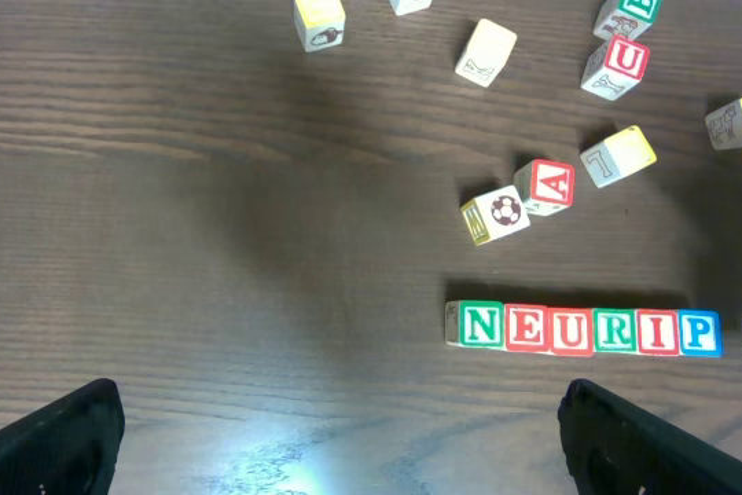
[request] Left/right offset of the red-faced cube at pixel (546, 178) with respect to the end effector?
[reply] The TCP must translate sideways to align with the red-faced cube at pixel (546, 178), by 14.3 cm to the right.
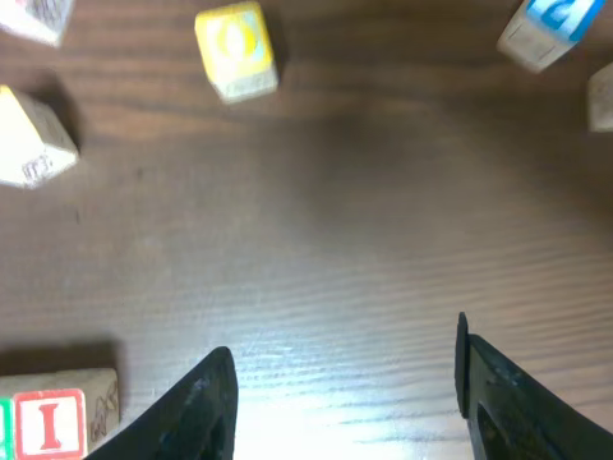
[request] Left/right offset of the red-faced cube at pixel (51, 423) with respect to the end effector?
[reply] The TCP must translate sideways to align with the red-faced cube at pixel (51, 423), by 12.4 cm to the left.
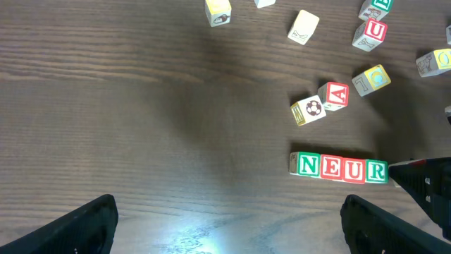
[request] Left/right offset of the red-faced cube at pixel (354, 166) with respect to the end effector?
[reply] The TCP must translate sideways to align with the red-faced cube at pixel (354, 166), by 16.4 cm to the right.
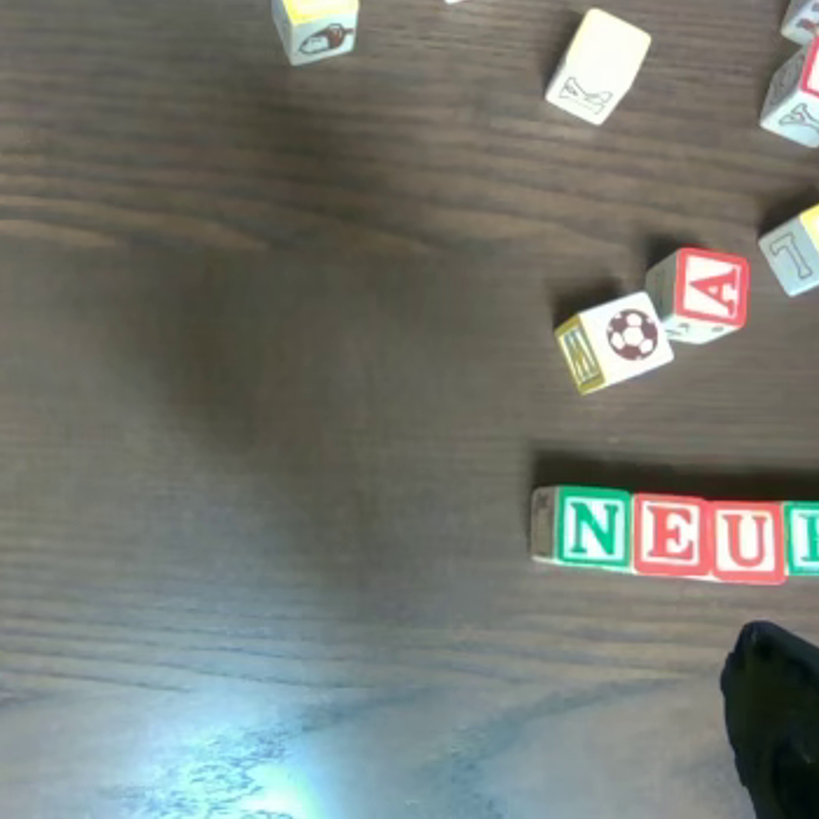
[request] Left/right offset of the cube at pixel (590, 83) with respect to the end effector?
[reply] The TCP must translate sideways to align with the cube at pixel (590, 83), by 10.5 cm to the right.
